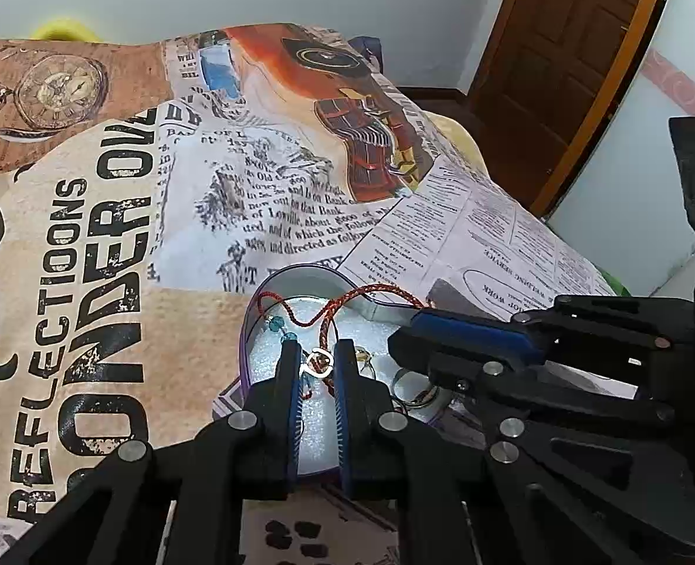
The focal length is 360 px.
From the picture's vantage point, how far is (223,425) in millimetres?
76

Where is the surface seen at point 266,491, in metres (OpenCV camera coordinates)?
(-0.017, 0.046, 0.068)

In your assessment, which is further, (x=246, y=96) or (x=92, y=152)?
(x=246, y=96)

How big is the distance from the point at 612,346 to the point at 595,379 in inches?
4.55

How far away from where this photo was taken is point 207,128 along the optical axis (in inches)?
9.94

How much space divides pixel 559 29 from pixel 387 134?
173.1 cm

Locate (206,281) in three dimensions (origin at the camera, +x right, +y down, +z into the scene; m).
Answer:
(-0.071, 0.000, 0.172)

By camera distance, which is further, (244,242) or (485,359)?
(244,242)

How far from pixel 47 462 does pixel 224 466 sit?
0.353 ft

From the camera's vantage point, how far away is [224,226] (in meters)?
0.194

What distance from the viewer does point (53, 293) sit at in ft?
0.488

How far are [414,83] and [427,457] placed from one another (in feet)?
6.706

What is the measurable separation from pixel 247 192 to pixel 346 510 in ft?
0.629

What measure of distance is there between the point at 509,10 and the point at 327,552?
7.245 ft

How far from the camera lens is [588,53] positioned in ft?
3.835

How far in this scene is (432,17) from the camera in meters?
1.414

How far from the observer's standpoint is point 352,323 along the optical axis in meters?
0.176

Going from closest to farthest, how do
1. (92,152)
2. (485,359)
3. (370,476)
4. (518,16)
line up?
(370,476) → (485,359) → (92,152) → (518,16)

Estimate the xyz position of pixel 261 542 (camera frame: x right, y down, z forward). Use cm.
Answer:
(-3.2, 10.7, 11.6)

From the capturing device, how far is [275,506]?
0.427ft

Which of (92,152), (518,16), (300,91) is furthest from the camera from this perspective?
(518,16)

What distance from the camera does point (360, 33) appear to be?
1.320m
